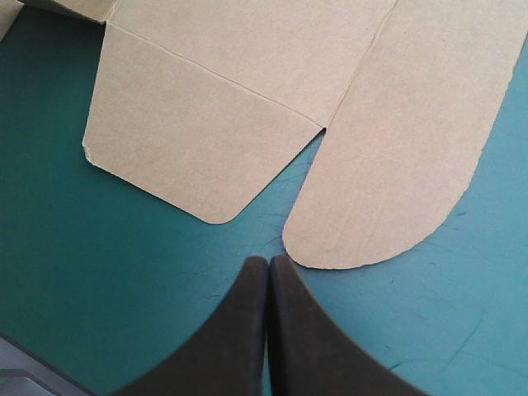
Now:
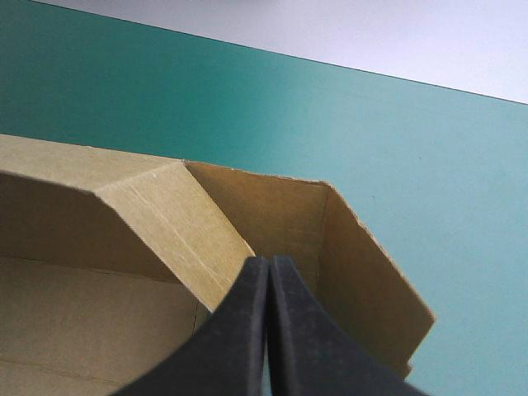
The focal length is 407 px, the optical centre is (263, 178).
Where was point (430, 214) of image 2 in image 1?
out of view
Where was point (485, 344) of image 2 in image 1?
out of view
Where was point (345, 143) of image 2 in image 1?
out of view
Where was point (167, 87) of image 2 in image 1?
out of view
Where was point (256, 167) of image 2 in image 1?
out of view
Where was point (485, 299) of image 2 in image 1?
out of view
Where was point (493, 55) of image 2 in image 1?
out of view
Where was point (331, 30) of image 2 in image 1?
out of view
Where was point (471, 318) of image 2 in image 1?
out of view
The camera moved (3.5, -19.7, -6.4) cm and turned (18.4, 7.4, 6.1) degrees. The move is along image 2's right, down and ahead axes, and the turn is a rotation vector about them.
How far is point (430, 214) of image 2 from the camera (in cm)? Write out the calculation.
Match in image 1: out of view, so can't triangulate
Estimated depth ≈ 48.7 cm
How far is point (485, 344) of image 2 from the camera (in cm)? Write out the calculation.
Match in image 1: out of view, so can't triangulate
Estimated depth ≈ 40.8 cm
